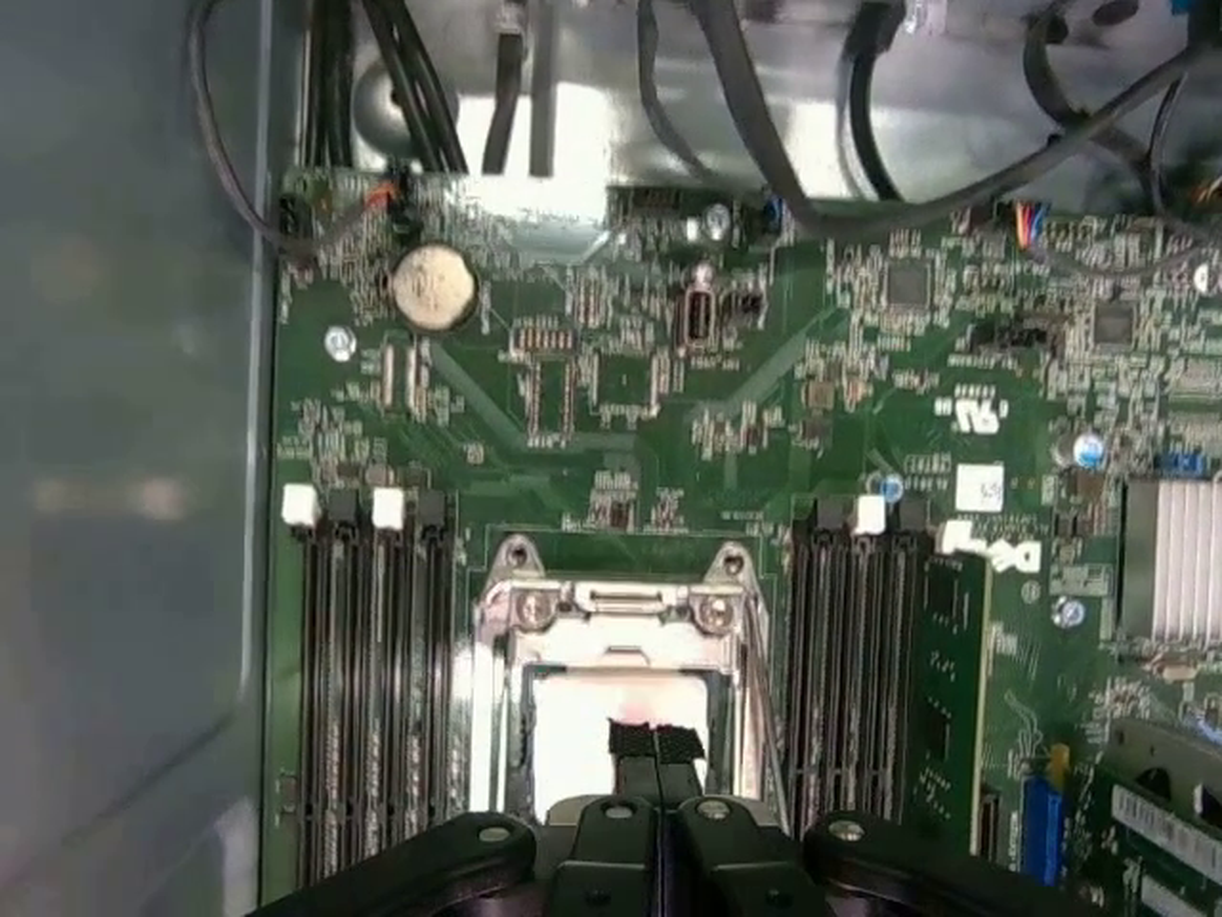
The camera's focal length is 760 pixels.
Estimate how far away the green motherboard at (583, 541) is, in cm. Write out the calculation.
Actual size ≈ 22.9 cm
Edge pixels: (270, 537), (1163, 551)
Apparent size = √((1163 − 270)² + (551 − 537)²) = 893 px
Distance from the camera = focal length × actual size ÷ apparent size = 760 × 22.9 ÷ 893 = 19.5 cm
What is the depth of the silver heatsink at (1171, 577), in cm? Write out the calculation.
Actual size ≈ 4.2 cm
Edge pixels: (1171, 482), (1171, 642)
Apparent size = 642 − 482 = 160 px
Distance from the camera = focal length × actual size ÷ apparent size = 760 × 4.2 ÷ 160 = 19.9 cm
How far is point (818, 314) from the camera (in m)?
0.20
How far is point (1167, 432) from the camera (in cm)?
20.5
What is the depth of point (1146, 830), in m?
0.17
